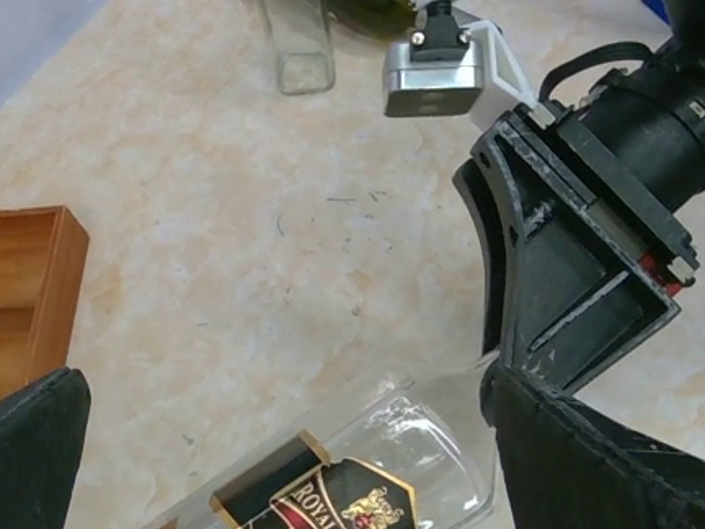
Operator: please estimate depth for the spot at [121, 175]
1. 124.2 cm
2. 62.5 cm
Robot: 2
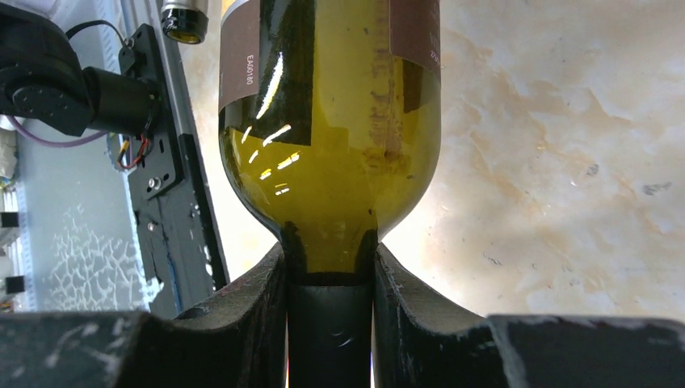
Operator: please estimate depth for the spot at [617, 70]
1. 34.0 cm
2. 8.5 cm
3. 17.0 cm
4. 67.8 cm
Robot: 3
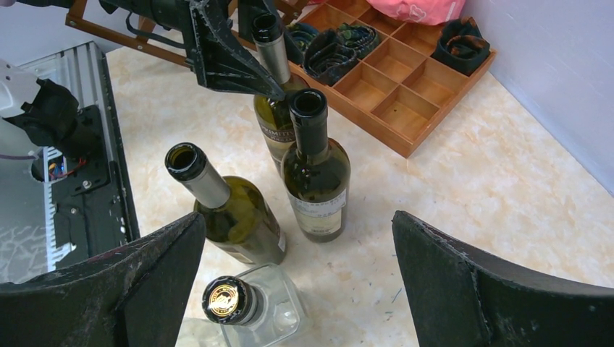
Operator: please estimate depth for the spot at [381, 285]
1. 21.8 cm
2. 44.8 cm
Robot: 2
